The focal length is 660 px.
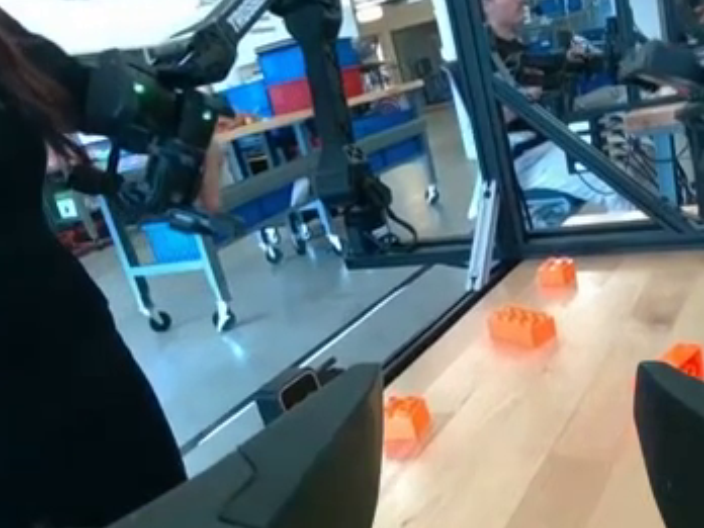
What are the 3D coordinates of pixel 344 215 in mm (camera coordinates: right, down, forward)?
(-7, -75, 1031)

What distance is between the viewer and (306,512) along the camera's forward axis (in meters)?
0.067

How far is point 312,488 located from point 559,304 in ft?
2.123

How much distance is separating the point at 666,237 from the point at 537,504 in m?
0.478

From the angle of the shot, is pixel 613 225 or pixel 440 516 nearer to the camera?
pixel 440 516

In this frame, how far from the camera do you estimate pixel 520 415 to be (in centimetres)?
48.5

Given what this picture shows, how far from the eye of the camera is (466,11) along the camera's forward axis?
2.586 feet

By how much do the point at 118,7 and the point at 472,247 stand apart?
505.8cm

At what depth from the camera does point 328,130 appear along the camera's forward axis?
94.9 centimetres

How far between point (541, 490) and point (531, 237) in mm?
534

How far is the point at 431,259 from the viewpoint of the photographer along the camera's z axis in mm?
967

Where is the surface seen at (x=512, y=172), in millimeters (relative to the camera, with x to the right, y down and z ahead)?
(216, -122, 850)

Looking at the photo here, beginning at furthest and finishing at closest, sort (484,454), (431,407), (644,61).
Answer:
(431,407) > (484,454) > (644,61)

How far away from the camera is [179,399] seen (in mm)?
3299

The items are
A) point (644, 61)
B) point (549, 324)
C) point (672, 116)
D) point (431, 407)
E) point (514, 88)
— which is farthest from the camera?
point (672, 116)

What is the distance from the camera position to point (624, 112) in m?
2.091

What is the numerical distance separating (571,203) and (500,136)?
0.172 meters

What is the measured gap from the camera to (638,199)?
742mm

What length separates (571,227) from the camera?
2.811 ft

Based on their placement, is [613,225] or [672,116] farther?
[672,116]

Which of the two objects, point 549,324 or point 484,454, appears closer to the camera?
point 484,454

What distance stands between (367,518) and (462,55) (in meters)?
0.792

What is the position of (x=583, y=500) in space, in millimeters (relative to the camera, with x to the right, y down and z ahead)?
(140, 143, 372)
